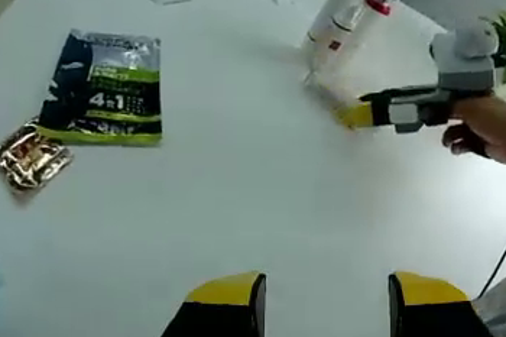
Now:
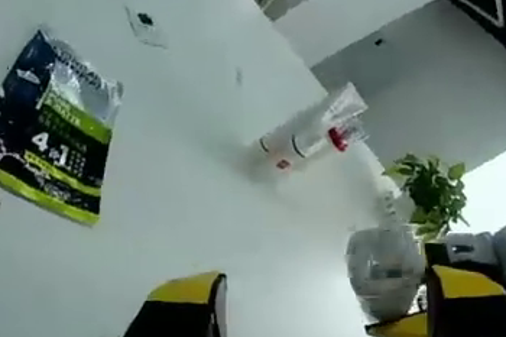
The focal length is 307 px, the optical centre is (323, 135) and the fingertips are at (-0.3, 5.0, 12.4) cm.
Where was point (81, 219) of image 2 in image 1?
[147, 142]
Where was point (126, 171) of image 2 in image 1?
[180, 98]
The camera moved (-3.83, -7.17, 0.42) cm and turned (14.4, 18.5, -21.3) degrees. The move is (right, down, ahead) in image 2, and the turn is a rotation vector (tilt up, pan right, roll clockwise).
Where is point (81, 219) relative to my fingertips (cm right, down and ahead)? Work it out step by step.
In image 1: (147, 142)
Lens distortion: too large to triangulate
Estimated depth: about 16.1 cm
Right of the camera: about -17.1 cm
Down from the camera: about 6.0 cm
From the fingertips = (right, down, depth) - fingertips = (-17.1, 6.0, 16.1) - (-0.3, 5.0, 12.4) = (-16.8, 1.0, 3.7) cm
Would the fingertips close on that exact spot? no
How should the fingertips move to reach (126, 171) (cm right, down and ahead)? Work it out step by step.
In image 1: (180, 98)
Lens distortion: too large to triangulate
Estimated depth: about 22.8 cm
Right of the camera: about -17.3 cm
Down from the camera: about 3.2 cm
From the fingertips = (right, down, depth) - fingertips = (-17.3, 3.2, 22.8) - (-0.3, 5.0, 12.4) = (-17.0, -1.8, 10.4) cm
Would the fingertips close on that exact spot? no
